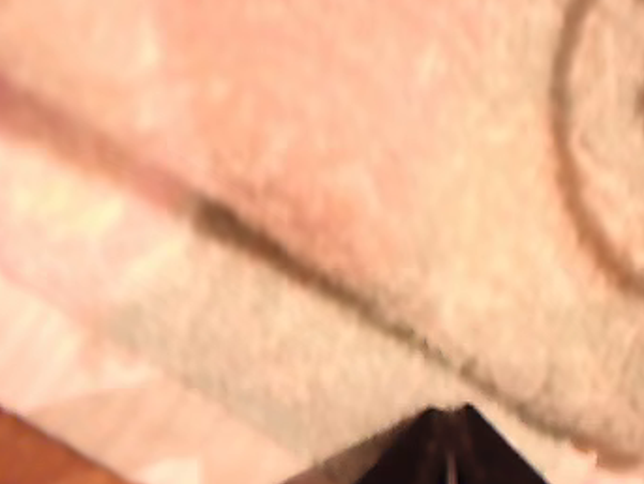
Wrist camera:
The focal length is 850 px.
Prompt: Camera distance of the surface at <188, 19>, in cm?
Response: 12 cm

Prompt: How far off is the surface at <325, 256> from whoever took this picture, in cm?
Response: 13 cm

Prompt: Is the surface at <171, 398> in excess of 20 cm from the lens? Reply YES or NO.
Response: NO

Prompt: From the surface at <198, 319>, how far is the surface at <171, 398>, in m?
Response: 0.01 m

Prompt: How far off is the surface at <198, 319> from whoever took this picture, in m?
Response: 0.12 m

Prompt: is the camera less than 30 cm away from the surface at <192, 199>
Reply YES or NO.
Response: YES

